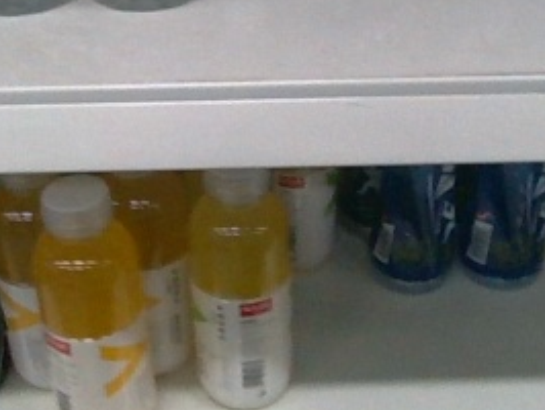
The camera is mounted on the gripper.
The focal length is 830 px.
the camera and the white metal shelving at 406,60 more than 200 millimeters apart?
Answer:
yes
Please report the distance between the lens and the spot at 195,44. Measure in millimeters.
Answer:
372 millimeters, roughly.
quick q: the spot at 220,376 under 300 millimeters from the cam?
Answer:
no
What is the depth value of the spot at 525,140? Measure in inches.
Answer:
13.6 inches, roughly.
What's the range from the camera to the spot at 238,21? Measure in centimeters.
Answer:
It's roughly 39.3 centimeters from the lens.
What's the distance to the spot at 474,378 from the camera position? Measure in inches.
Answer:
The depth is 23.9 inches.
